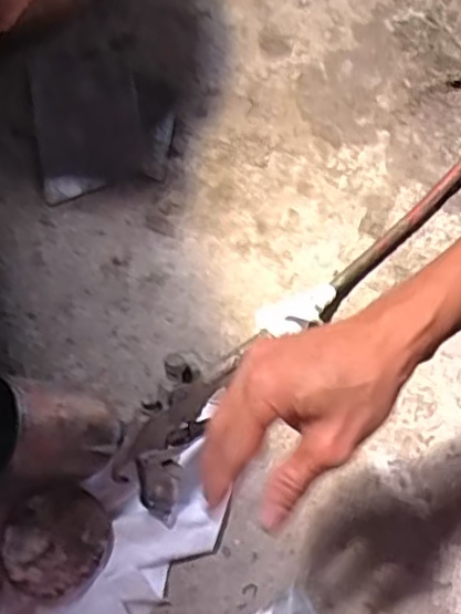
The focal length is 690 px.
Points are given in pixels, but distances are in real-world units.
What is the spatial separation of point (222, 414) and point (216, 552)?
23.1 centimetres

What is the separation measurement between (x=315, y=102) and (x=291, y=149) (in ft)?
0.182

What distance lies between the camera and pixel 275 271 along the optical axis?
645 millimetres

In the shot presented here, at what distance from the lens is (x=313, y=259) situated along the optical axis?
639 mm

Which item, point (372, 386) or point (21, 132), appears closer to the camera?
point (372, 386)

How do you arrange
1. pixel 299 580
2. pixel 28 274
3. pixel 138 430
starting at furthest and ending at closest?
pixel 28 274 > pixel 299 580 > pixel 138 430

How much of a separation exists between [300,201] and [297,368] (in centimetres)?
31.1

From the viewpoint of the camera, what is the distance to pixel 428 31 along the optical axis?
672 millimetres

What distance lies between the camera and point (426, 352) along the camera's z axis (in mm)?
377

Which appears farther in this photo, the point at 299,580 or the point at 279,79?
the point at 279,79

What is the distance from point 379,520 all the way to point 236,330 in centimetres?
20.1

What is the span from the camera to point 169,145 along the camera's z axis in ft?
2.180

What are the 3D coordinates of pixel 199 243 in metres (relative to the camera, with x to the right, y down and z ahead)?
(-0.029, -0.061, 0.653)

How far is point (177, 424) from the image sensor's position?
0.540 meters

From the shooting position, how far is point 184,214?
25.91 inches

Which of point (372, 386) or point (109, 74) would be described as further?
point (109, 74)

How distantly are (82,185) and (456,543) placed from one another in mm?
454

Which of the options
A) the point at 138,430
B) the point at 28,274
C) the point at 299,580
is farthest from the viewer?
the point at 28,274

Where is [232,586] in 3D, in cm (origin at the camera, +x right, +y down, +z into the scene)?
(0.3, 22.4, 58.6)

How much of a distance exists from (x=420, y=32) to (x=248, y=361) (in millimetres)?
459

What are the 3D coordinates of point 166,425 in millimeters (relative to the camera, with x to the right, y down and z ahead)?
(-47, 87, 536)

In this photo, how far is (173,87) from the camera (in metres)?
0.664

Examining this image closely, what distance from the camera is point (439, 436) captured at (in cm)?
59.2
